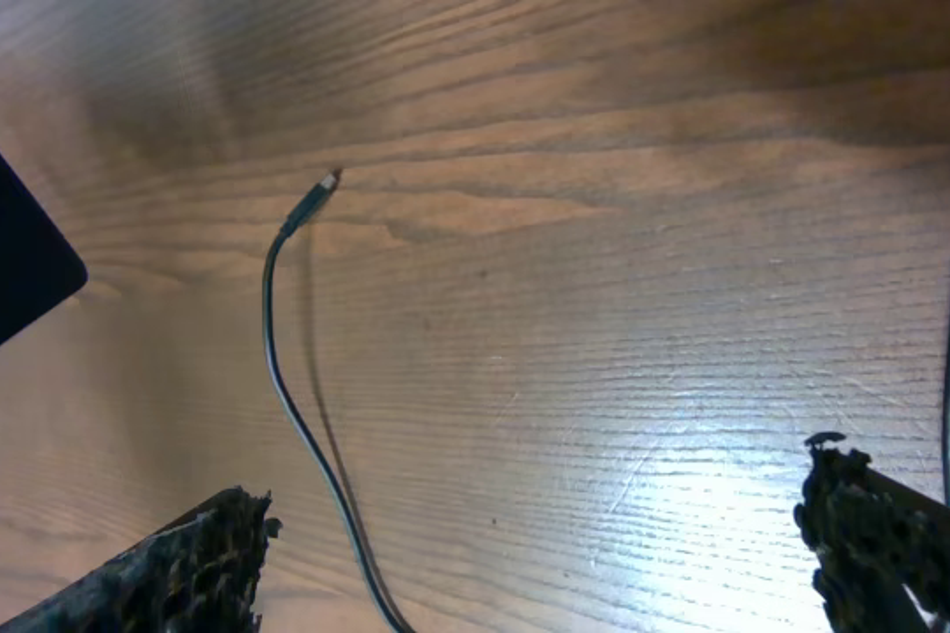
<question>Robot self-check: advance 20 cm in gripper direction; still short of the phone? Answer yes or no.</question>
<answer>no</answer>
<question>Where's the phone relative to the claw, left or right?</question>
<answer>left</answer>
